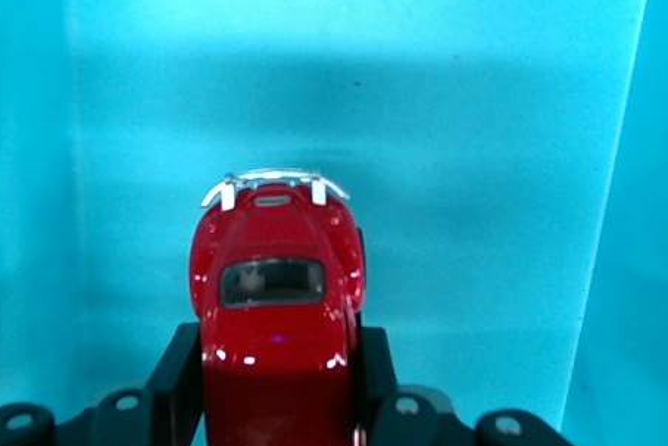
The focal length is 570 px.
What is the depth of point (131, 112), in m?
0.215
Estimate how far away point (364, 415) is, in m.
0.126
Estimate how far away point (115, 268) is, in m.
0.231
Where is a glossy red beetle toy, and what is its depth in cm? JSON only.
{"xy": [277, 318], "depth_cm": 13.4}
